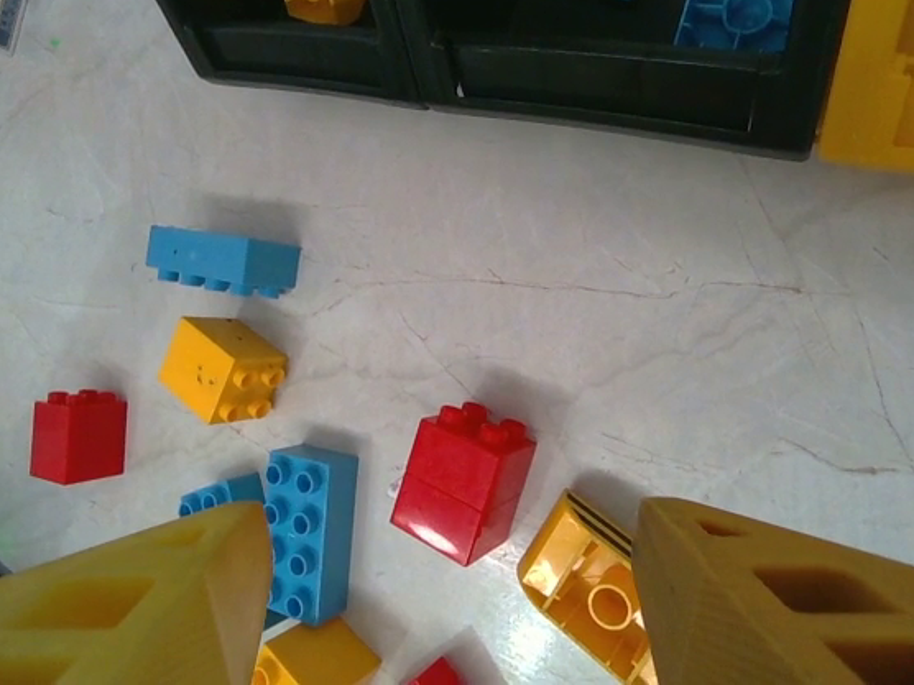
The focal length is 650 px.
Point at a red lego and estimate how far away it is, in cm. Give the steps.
Pixel: (79, 429)
Edge pixels: (76, 481), (81, 391)
Size in pixels = √((81 - 76)² + (481 - 391)²) = 90 px
Physical size ≈ 4.4 cm
Depth = focal length · physical size / size in pixels = 650 · 4.4 / 90 = 31.8 cm
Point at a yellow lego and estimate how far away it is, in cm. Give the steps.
Pixel: (222, 368)
Edge pixels: (169, 348), (273, 394)
Size in pixels = √((273 - 169)² + (394 - 348)²) = 114 px
Physical size ≈ 4.8 cm
Depth = focal length · physical size / size in pixels = 650 · 4.8 / 114 = 27.4 cm
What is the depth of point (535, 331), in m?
0.232
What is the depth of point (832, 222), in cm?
18.8
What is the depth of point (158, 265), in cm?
28.8
